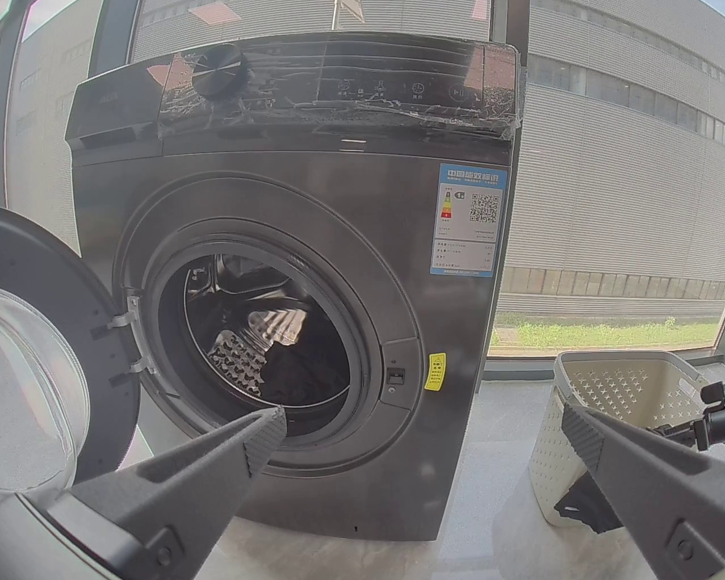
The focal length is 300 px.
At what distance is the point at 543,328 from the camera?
962mm

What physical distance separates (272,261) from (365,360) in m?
0.156

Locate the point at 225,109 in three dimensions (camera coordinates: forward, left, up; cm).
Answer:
(25.6, 14.4, 17.4)

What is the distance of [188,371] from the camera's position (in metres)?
0.448

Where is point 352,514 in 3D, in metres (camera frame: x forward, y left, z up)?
(0.481, 0.034, -0.415)

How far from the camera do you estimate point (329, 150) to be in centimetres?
26.3

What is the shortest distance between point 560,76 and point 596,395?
91.8 cm

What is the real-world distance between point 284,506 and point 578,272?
3.575 feet

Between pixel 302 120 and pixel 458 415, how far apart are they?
386mm

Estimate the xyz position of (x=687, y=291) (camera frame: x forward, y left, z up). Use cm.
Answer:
(80.4, -138.8, -4.8)

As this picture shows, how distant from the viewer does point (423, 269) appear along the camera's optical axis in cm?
29.3

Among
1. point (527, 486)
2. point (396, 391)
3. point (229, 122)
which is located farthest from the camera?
point (527, 486)

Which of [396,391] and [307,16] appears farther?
[307,16]

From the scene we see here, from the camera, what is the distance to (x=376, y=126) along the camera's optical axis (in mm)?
244

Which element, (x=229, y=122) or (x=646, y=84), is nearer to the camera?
(x=229, y=122)

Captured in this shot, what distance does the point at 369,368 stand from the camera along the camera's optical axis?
356 mm

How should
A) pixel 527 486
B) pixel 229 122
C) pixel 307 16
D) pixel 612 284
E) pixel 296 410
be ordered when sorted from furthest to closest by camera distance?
pixel 612 284
pixel 307 16
pixel 527 486
pixel 296 410
pixel 229 122

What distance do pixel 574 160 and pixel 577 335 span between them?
0.668m

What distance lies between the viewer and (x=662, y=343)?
912mm

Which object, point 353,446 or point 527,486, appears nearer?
point 353,446

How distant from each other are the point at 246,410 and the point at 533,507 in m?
0.676

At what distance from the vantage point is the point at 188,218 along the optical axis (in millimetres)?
322

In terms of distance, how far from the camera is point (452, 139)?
0.240 metres
